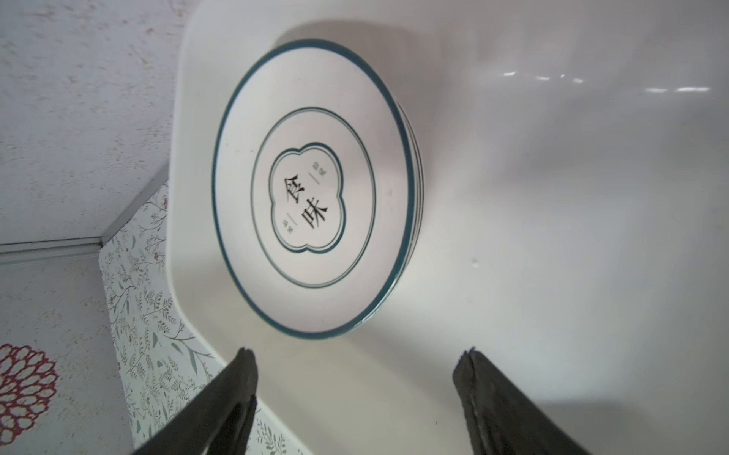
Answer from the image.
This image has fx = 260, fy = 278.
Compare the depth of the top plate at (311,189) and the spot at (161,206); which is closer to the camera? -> the top plate at (311,189)
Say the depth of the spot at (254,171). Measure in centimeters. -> 20.9 centimeters
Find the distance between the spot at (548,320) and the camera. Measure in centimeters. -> 14.5 centimeters
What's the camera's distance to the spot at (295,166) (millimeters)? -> 185 millimeters
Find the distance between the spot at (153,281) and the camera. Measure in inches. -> 17.1 inches
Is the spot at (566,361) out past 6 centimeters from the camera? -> yes
